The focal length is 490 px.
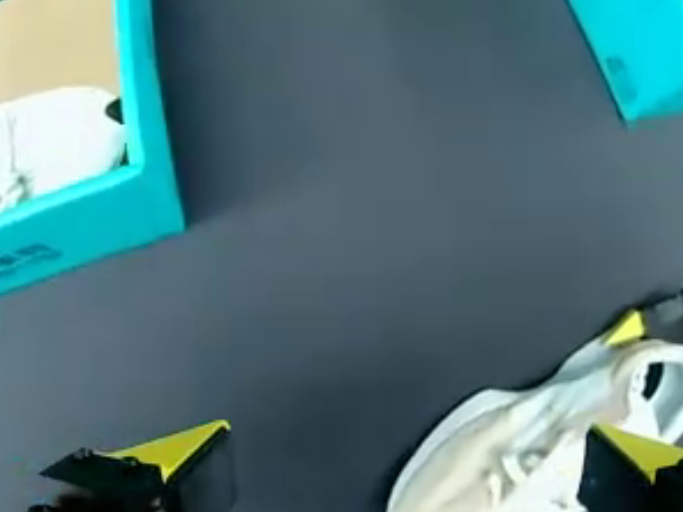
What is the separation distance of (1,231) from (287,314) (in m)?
0.21

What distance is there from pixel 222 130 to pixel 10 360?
25.4 centimetres

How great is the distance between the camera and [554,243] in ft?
1.29

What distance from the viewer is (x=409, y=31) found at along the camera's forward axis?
40.4cm

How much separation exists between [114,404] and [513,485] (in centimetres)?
28.8

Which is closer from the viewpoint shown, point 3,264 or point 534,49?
point 3,264

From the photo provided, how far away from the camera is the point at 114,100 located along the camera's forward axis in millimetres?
297

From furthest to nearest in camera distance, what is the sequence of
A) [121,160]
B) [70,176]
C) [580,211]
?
[580,211] → [121,160] → [70,176]

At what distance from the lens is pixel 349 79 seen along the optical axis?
1.276 ft

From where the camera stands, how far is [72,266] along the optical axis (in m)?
0.33

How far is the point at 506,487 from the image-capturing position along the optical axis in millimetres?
280

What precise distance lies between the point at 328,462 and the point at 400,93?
0.30 meters

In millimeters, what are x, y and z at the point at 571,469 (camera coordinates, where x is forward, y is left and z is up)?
(275, -147, -144)

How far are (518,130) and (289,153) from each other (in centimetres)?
20.3

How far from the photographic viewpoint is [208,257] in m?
0.35

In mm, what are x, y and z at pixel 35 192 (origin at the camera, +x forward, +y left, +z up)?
(271, 201, 39)

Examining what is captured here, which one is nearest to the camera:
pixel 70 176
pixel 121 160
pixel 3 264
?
pixel 3 264

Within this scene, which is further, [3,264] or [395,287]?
[395,287]

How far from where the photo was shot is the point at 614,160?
41.9 cm

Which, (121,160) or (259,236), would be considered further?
(259,236)

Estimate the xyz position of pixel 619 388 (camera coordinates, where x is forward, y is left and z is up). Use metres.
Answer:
(0.291, -0.190, -0.095)

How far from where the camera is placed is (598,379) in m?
0.31

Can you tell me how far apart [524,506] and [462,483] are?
0.04 metres
